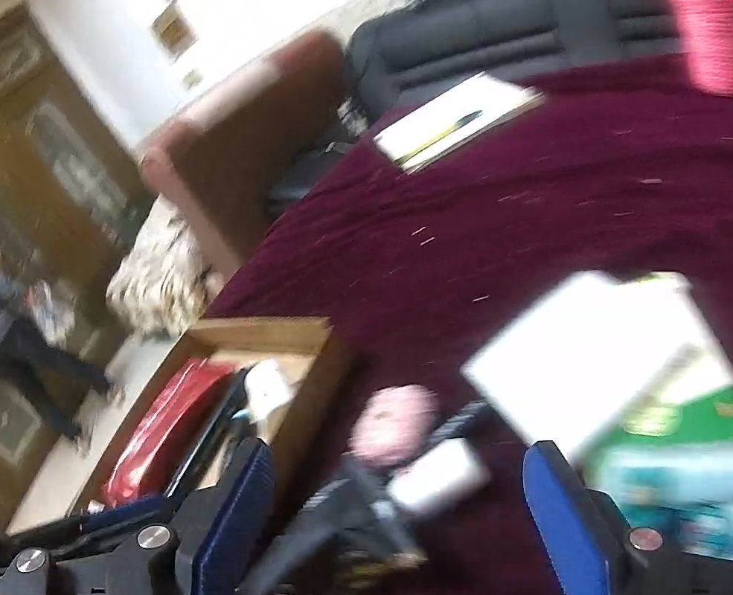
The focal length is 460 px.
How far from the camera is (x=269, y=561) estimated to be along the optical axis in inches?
7.66

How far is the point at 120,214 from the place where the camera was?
9.922 feet

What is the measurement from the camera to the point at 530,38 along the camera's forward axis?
1191mm

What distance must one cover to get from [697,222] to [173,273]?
203.5cm

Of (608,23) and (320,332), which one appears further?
(608,23)

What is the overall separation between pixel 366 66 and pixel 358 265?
4.618 ft

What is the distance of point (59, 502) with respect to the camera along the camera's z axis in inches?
76.73

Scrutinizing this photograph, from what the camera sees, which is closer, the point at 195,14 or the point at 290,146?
the point at 290,146

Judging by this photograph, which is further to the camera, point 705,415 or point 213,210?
point 213,210

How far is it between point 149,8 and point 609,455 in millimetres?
2879

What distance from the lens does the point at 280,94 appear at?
1.554 meters

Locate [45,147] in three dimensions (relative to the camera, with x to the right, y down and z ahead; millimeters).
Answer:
(-2266, -1082, 2512)

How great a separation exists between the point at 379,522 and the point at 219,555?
129 millimetres

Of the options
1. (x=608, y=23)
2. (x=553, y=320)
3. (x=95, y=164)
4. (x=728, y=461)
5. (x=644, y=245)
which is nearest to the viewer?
(x=728, y=461)

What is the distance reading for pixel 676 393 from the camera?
150mm

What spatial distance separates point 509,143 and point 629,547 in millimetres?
470

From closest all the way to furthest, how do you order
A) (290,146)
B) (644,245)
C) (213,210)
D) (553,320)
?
(553,320) < (644,245) < (213,210) < (290,146)

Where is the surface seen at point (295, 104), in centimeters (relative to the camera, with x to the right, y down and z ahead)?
(-27.3, -72.8, 160.6)

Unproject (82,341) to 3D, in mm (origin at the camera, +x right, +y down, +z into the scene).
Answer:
(-1988, 277, 2744)

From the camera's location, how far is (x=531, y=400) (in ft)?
0.584

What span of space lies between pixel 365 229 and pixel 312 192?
0.617ft

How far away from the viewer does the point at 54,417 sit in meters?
2.268

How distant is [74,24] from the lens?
89.88 inches
